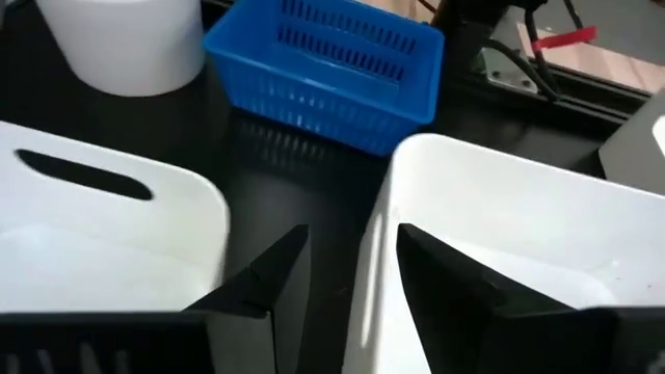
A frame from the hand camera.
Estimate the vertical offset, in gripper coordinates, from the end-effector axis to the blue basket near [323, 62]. up 5.4 centimetres
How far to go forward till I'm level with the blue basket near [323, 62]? 23.4 centimetres
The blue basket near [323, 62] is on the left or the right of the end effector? left
